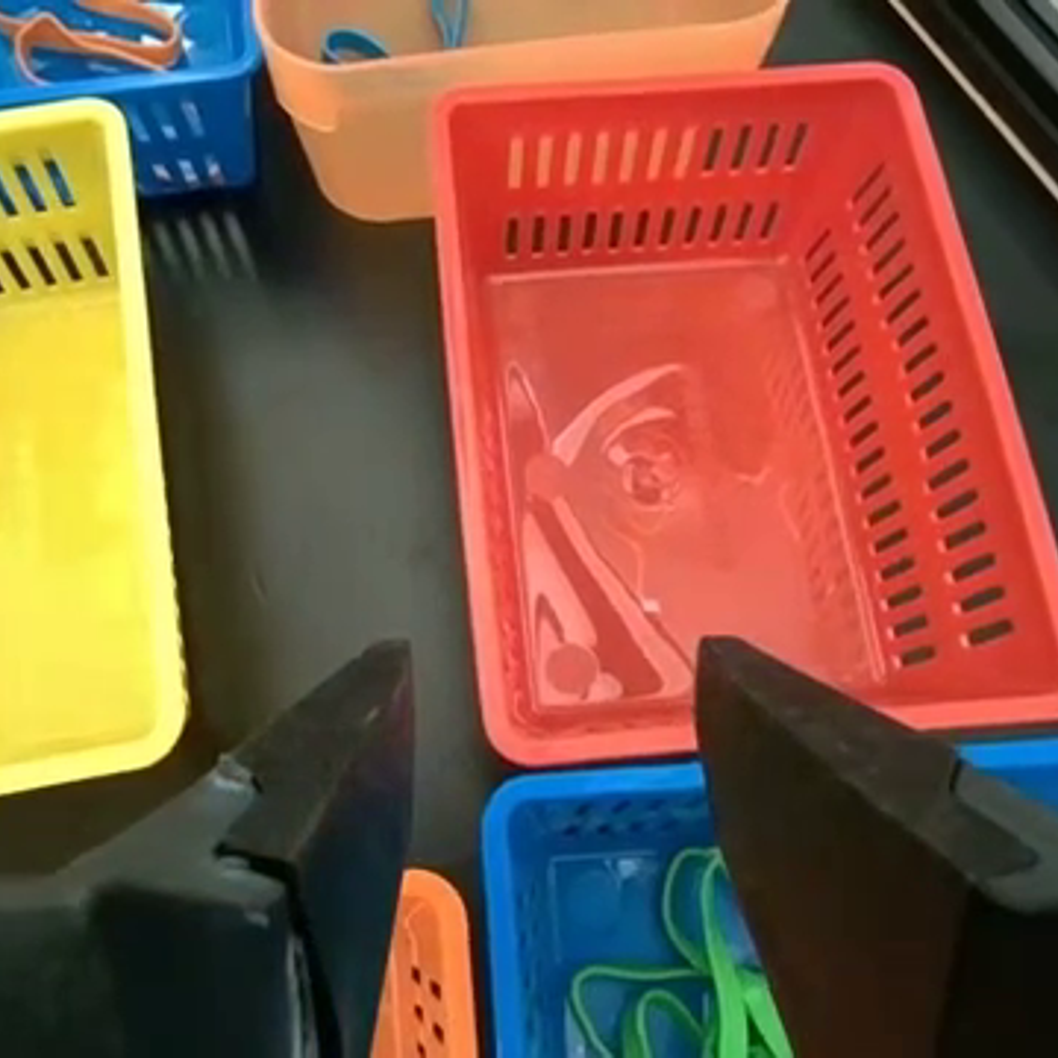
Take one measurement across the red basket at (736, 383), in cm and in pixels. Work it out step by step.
Physical size ≈ 11.5 cm
Edges: (452, 432), (1005, 382)
Size in pixels = √((1005 − 452)² + (432 − 382)²) = 555 px
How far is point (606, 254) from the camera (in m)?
0.263
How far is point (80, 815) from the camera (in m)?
0.225
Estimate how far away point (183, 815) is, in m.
0.067
